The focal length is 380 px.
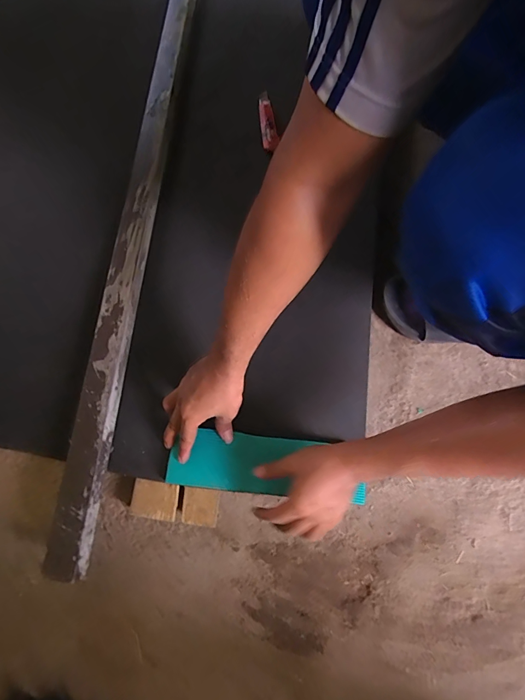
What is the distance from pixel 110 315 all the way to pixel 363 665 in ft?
2.074

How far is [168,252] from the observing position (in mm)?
690

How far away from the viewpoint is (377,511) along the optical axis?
0.566 m

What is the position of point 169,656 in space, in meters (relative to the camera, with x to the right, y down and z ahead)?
(-0.129, 0.424, 0.525)

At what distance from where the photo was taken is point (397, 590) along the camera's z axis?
20.96 inches

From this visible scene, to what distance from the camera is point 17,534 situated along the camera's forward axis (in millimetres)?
589

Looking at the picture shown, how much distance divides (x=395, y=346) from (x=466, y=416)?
0.246m

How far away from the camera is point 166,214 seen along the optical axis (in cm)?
70.9

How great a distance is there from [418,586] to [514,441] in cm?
29.7

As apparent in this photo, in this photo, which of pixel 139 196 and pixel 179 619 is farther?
pixel 139 196

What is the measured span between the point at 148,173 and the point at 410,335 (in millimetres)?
555

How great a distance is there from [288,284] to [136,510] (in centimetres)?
40.6

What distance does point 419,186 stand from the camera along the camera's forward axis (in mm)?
291

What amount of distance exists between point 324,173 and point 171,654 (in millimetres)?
632

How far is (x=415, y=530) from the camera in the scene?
555 mm

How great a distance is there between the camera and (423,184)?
0.289 m

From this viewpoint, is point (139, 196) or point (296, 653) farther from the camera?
point (139, 196)

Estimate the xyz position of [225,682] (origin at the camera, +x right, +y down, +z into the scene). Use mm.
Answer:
(-51, 452, 515)

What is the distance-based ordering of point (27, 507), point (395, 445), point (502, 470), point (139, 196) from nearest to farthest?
1. point (502, 470)
2. point (395, 445)
3. point (27, 507)
4. point (139, 196)

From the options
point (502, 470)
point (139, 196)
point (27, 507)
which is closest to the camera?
point (502, 470)

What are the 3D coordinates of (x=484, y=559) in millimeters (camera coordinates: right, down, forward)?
(313, 296, 536)

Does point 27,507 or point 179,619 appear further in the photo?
point 27,507

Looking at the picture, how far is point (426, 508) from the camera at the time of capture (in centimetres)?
56.3
